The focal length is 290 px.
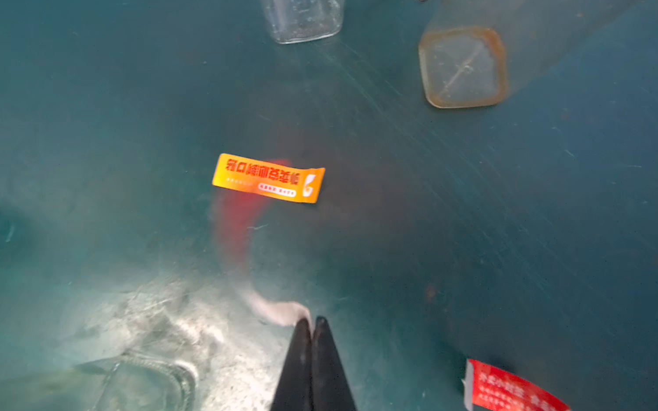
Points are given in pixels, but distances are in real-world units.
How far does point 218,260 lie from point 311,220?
0.065 m

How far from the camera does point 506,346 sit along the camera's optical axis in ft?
0.623

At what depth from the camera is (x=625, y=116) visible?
208 mm

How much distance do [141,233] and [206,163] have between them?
61 millimetres

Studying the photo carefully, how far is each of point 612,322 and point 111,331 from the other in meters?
0.301

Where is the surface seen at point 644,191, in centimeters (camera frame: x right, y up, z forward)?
(19.7, 0.9, 20.2)

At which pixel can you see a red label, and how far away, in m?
[516, 401], 0.178 m

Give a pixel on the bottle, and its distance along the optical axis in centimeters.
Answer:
(139,398), 18.0 centimeters

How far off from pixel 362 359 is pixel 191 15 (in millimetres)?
253

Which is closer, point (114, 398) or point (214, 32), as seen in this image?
point (114, 398)

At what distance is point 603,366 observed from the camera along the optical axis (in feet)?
0.626

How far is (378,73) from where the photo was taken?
0.674 ft

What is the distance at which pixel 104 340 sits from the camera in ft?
0.596

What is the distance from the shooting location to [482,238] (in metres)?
0.196

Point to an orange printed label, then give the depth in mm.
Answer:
(268, 178), 195 mm

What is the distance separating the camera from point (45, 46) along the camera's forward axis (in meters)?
0.199

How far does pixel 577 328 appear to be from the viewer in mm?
192

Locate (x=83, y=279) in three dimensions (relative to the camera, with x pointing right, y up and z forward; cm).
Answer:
(-16.0, -4.5, 18.5)
